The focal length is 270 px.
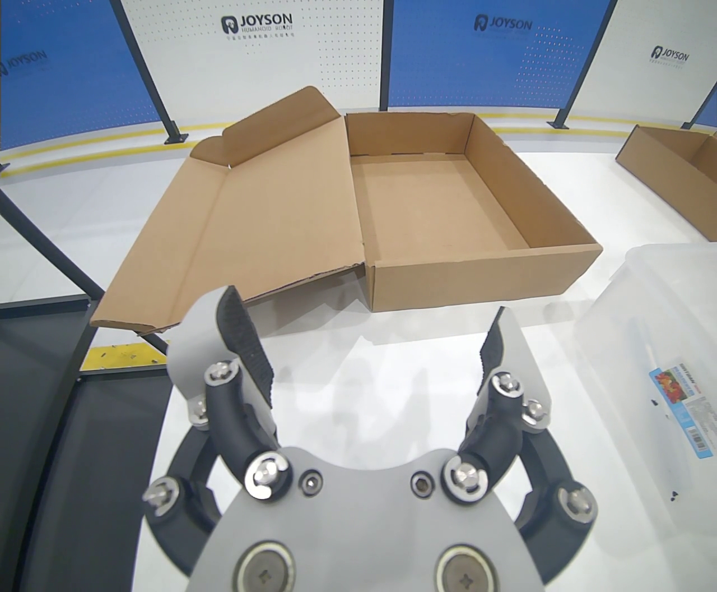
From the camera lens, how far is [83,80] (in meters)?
1.525

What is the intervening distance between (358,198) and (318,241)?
0.537ft

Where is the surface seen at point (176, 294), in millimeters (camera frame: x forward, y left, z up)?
(286, 201, 3)

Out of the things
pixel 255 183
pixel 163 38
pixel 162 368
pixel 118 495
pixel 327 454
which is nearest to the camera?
pixel 327 454

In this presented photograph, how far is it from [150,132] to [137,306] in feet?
7.860

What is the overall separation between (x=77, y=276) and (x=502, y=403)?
27.14 inches

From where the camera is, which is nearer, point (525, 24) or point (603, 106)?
point (525, 24)

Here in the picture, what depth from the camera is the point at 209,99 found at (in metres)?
1.802

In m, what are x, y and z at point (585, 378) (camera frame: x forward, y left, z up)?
(0.228, -0.200, -0.072)

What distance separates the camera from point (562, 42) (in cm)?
159.9

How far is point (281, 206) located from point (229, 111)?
2.174m

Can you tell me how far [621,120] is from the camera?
2.049 metres

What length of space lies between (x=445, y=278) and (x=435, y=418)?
11.8 centimetres

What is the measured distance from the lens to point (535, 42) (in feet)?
5.302

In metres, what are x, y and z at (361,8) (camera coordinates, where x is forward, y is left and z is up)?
(1.489, -0.005, 1.732)

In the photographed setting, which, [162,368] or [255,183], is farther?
[162,368]

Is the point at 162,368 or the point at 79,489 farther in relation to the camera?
the point at 162,368

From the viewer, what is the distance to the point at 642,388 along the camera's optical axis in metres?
0.188

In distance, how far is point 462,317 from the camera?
0.269m

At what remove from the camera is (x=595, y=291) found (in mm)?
287

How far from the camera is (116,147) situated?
174.7cm

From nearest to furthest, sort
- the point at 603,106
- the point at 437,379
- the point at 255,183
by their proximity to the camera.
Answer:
the point at 437,379
the point at 255,183
the point at 603,106

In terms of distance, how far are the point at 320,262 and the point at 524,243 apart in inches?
10.13
